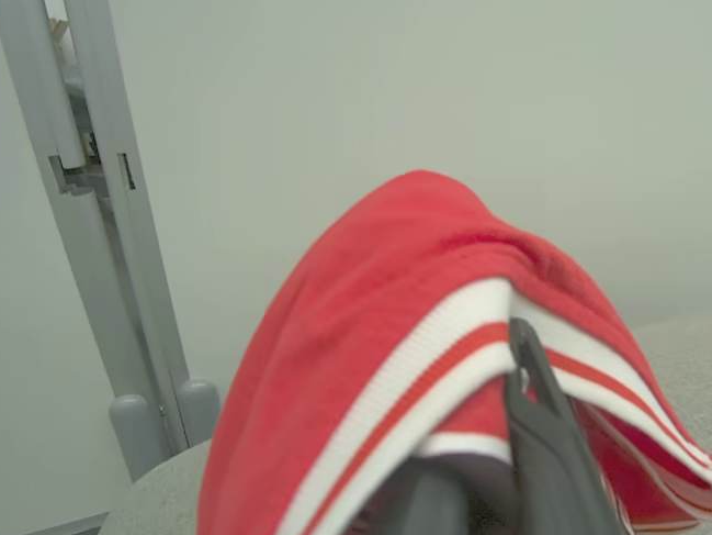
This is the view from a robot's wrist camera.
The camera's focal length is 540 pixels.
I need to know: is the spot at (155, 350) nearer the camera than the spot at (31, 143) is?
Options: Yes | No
No
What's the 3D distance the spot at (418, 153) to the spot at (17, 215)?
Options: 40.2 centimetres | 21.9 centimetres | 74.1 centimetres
40.2 centimetres
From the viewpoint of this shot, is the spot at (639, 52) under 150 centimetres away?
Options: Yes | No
Yes
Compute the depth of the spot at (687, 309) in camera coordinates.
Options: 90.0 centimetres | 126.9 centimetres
90.0 centimetres
